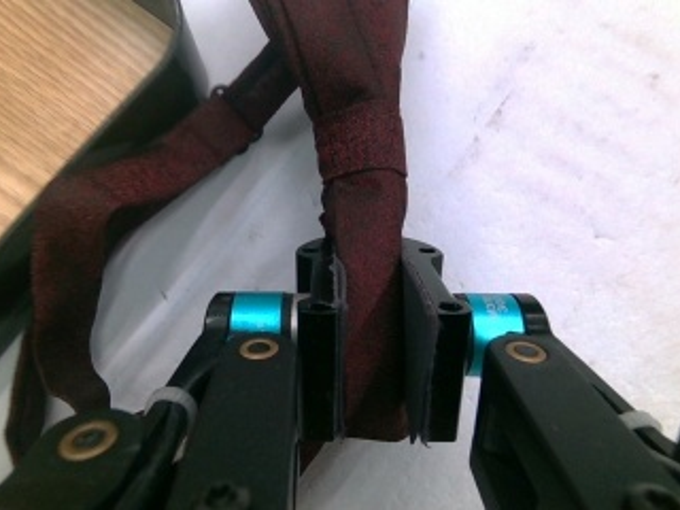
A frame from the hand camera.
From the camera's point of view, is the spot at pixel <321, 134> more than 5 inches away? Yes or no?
no

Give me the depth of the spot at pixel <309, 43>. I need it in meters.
0.082 meters

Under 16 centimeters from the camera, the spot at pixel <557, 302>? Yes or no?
yes

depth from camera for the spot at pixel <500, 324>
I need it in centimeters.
7.8 centimeters

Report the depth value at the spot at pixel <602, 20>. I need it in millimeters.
138 millimeters

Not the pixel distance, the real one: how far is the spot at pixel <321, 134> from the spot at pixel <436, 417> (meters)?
0.054 meters

